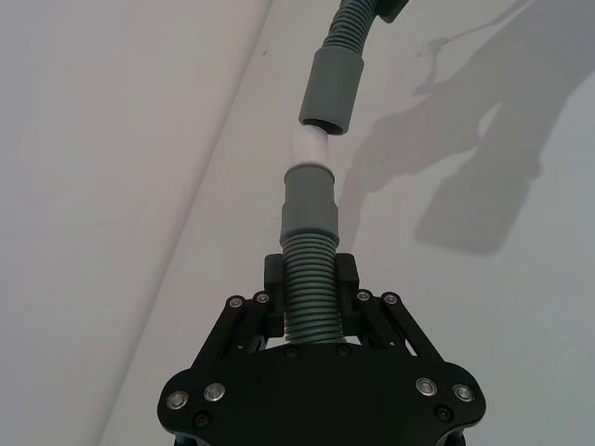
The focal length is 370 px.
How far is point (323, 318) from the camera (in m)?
0.144
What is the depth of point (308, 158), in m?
0.169
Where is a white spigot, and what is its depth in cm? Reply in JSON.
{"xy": [311, 148], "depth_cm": 17.1}
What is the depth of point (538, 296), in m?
0.195
